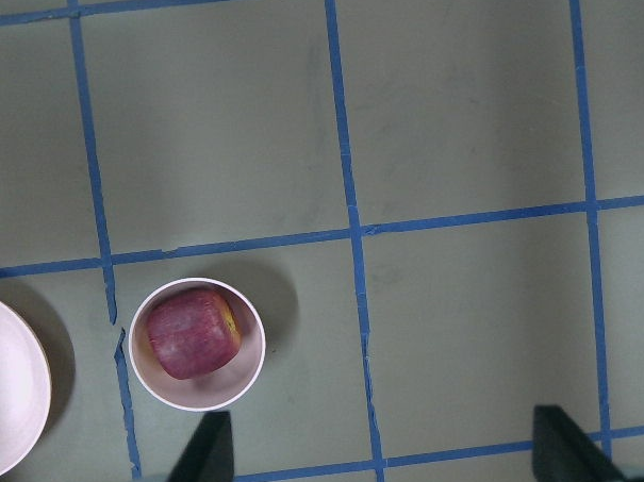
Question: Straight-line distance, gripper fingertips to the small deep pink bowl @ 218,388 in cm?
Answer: 34.2

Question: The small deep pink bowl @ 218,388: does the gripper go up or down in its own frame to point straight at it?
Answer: down

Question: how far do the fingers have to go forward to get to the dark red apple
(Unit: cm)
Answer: 26.2

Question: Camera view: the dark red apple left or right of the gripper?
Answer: left

